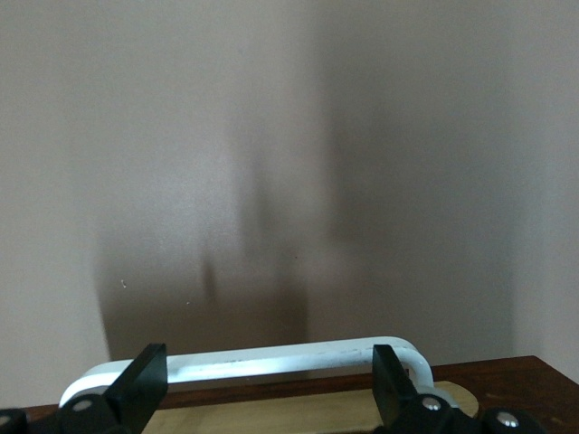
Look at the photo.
camera range to the handle at (262, 361) (inches) ... 6.3
lens-to-spot at (344, 42) distance (inches) ... 10.6
the spot at (43, 325) depth (from camera) (inches) ... 11.7
estimated 3D distance, the handle at (262, 361) to the spot at (43, 325) (inches) ... 9.5
depth of the spot at (94, 43) (inches) ... 10.4
